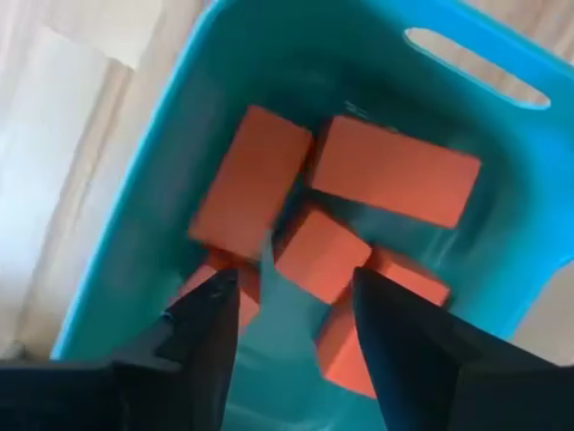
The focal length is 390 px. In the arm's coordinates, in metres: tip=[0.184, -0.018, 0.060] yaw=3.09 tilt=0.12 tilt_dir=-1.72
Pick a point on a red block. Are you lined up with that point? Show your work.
Red block: pixel (321, 252)
Where the gripper would land: (290, 234)
Error right in the image: about 0.013 m
Error up in the image: about -0.007 m
Image right, in the arm's axes = (cos(yaw), sin(yaw)) = (cos(3.09), sin(3.09)) = (-0.999, 0.052)
Image up, in the arm's axes = (-sin(yaw), cos(yaw)) = (-0.052, -0.999)
Move = error right * image right + error up * image up = 0.013 * (-0.999, 0.052) + (-0.007) * (-0.052, -0.999) = (-0.013, 0.008) m
Goal = tip + move = (0.184, -0.018) + (-0.013, 0.008) = (0.171, -0.010) m
Length of the move = sqrt((-0.013)^2 + 0.008^2) = 0.015 m
Lined up (within 0.02 m)? 0.015 < 0.02, so yes
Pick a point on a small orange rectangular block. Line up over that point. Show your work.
Small orange rectangular block: pixel (385, 169)
Where the gripper would land: (290, 234)
Error right in the image: about 0.036 m
Error up in the image: about 0.028 m
Image right, in the arm's axes = (cos(yaw), sin(yaw)) = (cos(3.09), sin(3.09)) = (-0.999, 0.052)
Image up, in the arm's axes = (-sin(yaw), cos(yaw)) = (-0.052, -0.999)
Move = error right * image right + error up * image up = 0.036 * (-0.999, 0.052) + 0.028 * (-0.052, -0.999) = (-0.037, -0.026) m
Goal = tip + move = (0.184, -0.018) + (-0.037, -0.026) = (0.147, -0.044) m
Length of the move = sqrt((-0.037)^2 + (-0.026)^2) = 0.045 m
Lined up already (within 0.02 m)? 0.045 >= 0.02, so no
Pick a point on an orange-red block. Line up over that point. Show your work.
Orange-red block: pixel (340, 353)
Where the gripper would land: (290, 234)
Error right in the image: about 0.023 m
Error up in the image: about -0.054 m
Image right, in the arm's axes = (cos(yaw), sin(yaw)) = (cos(3.09), sin(3.09)) = (-0.999, 0.052)
Image up, in the arm's axes = (-sin(yaw), cos(yaw)) = (-0.052, -0.999)
Move = error right * image right + error up * image up = 0.023 * (-0.999, 0.052) + (-0.054) * (-0.052, -0.999) = (-0.020, 0.055) m
Goal = tip + move = (0.184, -0.018) + (-0.020, 0.055) = (0.164, 0.037) m
Length of the move = sqrt((-0.020)^2 + 0.055^2) = 0.059 m
Lined up already (within 0.02 m)? 0.059 >= 0.02, so no
